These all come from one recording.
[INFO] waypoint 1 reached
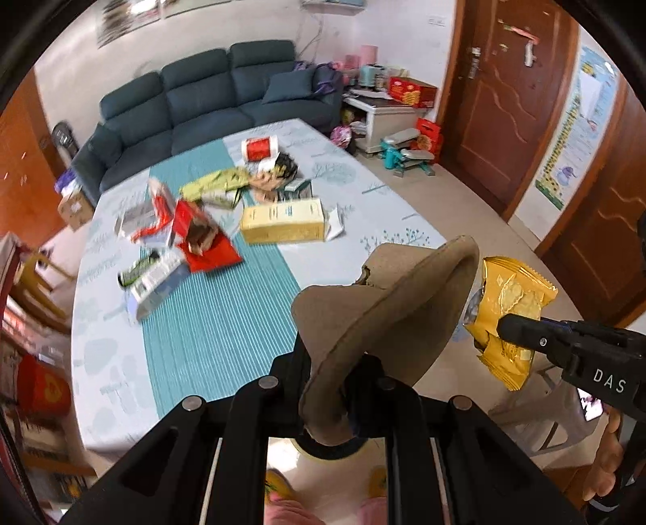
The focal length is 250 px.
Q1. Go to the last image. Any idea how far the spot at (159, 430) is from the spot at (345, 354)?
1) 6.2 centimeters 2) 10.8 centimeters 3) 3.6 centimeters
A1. 1

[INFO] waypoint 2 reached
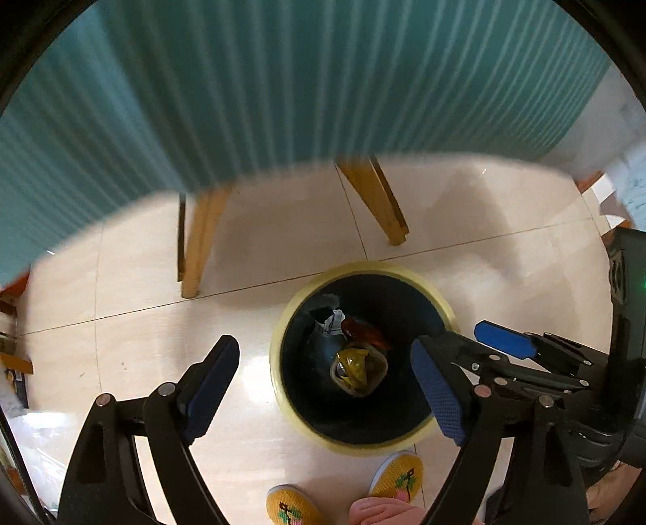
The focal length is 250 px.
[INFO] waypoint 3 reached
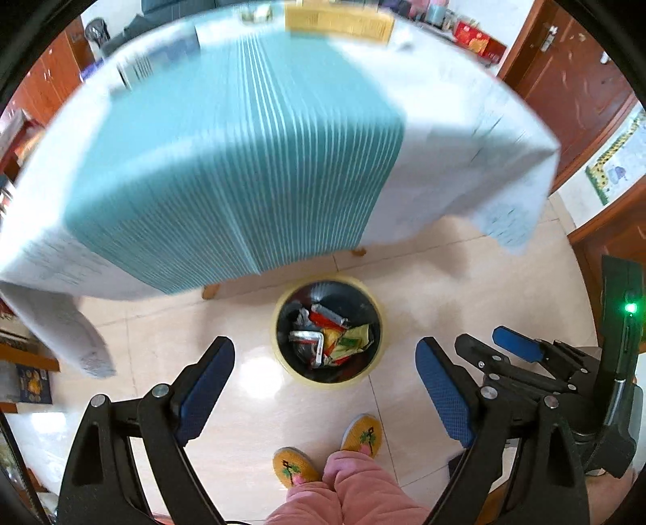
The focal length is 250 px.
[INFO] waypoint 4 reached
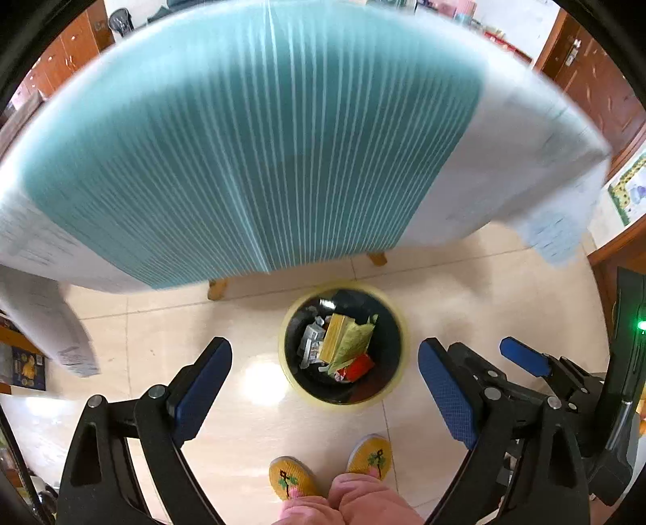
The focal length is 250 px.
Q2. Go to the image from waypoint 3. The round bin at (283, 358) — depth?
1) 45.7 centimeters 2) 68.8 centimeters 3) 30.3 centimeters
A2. 1

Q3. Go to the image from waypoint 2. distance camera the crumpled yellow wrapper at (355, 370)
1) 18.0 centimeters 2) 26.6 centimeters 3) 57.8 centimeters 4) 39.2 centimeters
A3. 4

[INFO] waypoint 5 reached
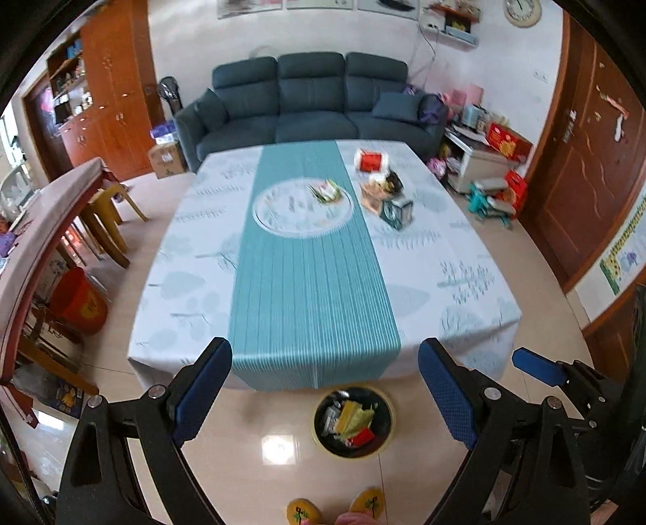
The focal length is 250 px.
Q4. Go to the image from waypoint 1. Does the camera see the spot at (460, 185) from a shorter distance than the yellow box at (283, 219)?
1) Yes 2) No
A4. 2

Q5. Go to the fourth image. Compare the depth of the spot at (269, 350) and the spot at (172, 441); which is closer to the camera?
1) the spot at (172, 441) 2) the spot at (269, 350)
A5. 1

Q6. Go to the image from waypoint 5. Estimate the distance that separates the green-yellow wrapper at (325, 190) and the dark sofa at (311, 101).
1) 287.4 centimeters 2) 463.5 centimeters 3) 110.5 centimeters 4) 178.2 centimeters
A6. 4

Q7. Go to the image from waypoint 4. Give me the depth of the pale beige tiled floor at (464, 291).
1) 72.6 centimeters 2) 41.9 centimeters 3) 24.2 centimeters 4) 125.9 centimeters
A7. 1

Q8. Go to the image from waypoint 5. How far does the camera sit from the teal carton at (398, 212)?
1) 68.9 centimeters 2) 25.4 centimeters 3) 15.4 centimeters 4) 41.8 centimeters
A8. 4

